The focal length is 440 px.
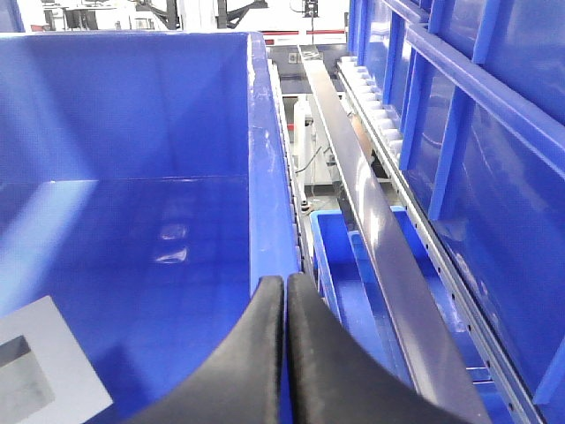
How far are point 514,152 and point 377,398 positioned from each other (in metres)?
0.29

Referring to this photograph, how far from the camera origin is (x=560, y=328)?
261 mm

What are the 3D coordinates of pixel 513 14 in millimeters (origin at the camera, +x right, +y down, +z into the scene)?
(162, -128, 307)

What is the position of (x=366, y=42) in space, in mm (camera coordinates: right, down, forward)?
(156, -284, 804)

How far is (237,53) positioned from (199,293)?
0.24 meters

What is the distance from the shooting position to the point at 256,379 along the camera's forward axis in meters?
0.07

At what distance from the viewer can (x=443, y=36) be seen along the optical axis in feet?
1.39

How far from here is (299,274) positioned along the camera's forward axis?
0.12m

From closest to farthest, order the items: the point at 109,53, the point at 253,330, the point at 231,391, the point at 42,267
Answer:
the point at 231,391 → the point at 253,330 → the point at 42,267 → the point at 109,53

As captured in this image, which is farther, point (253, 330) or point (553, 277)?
point (553, 277)

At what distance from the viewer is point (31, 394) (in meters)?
0.23

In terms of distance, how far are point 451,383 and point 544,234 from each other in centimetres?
10.8

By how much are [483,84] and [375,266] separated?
6.24 inches

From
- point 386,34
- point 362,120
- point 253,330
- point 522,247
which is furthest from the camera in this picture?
point 362,120

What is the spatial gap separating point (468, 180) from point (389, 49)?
0.32m

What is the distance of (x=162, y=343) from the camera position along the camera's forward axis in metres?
0.32

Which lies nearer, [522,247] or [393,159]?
[522,247]

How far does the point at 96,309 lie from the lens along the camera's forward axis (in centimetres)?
35.0

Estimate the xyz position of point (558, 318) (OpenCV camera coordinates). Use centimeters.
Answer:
(16.5, 7.2, 26.2)

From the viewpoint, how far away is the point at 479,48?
0.34 metres

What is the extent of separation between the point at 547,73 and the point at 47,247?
1.390 feet

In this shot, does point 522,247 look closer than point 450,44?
Yes

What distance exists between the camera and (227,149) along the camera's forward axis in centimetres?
49.4
